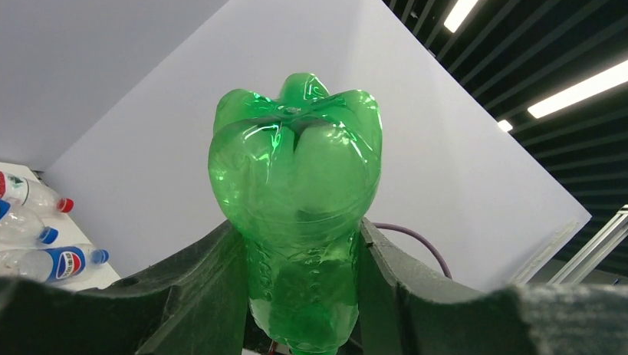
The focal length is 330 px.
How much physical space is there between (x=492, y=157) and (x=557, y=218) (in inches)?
8.17

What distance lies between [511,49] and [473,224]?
7.646 ft

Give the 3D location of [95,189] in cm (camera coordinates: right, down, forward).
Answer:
(-54.6, 3.0, 82.0)

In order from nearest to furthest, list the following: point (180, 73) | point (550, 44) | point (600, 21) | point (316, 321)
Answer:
point (316, 321) < point (180, 73) < point (600, 21) < point (550, 44)

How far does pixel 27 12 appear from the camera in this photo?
0.545 meters

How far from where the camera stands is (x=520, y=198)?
0.794 m

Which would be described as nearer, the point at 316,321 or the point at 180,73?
the point at 316,321

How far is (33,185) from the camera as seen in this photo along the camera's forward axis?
0.663 meters

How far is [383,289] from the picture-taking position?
0.255ft

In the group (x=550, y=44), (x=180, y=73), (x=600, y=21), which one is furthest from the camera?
(x=550, y=44)

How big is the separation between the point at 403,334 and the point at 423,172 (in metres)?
0.797

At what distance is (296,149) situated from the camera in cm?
9.6

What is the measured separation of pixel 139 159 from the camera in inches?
32.45

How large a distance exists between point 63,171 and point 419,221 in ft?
2.951

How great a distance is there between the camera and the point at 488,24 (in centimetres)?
254.7

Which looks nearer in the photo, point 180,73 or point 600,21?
point 180,73

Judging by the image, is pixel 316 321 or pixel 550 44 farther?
pixel 550 44

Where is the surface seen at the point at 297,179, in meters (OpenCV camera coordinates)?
(-0.005, 0.001, 0.096)

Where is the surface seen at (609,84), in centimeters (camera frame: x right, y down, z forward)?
(181.9, -57.0, 202.6)

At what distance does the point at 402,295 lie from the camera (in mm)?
65

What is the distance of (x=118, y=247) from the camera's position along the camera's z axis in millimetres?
798

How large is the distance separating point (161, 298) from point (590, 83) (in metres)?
2.834

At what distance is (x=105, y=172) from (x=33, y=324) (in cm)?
92.9
